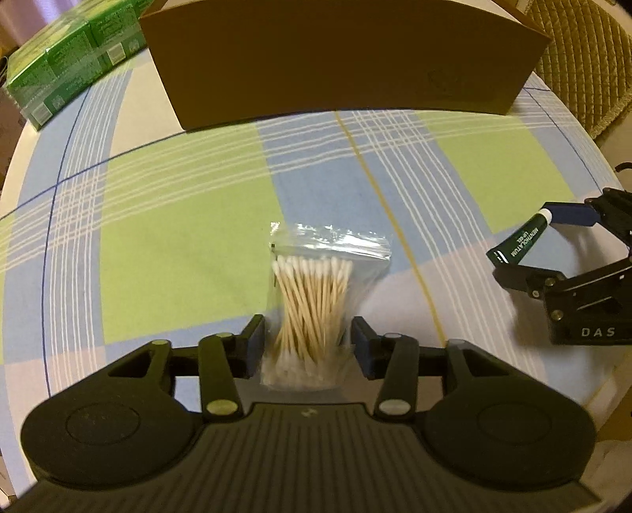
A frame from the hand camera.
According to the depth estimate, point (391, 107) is 24.0cm from the camera.
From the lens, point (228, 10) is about 13.4cm away.
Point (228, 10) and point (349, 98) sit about 12.8cm from each other.
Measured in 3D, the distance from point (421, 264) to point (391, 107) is 15.2cm.
